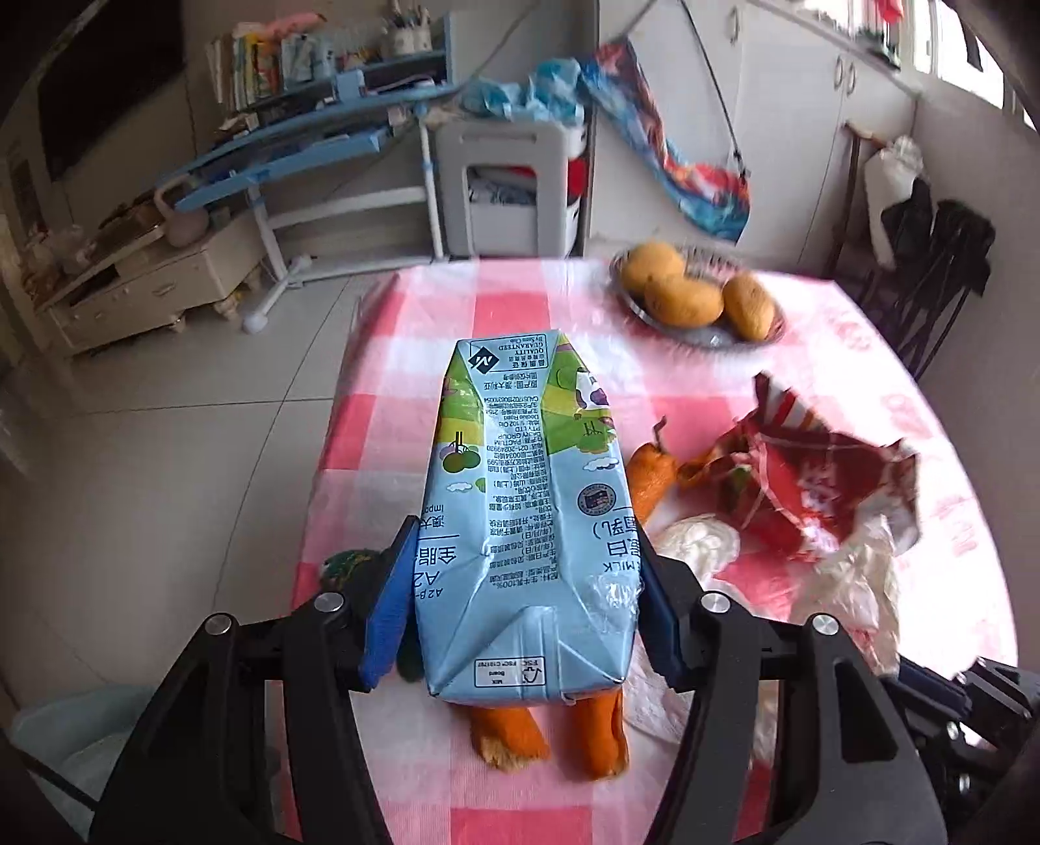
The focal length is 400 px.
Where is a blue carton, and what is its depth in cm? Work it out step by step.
Location: (528, 544)
Edges: (420, 525), (632, 510)
Size in pixels = sqrt((632 - 420)^2 + (525 - 510)^2) = 213 px
Real size: about 5.9 cm
Distance from the camera = focal length * real size / size in pixels = 400 * 5.9 / 213 = 11.1 cm
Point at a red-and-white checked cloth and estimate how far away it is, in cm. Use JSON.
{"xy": [413, 743], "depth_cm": 12.0}
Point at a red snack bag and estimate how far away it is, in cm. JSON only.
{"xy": [799, 482], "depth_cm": 17.6}
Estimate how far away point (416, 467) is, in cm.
20.8
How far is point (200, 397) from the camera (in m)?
0.855
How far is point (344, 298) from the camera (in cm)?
110.1
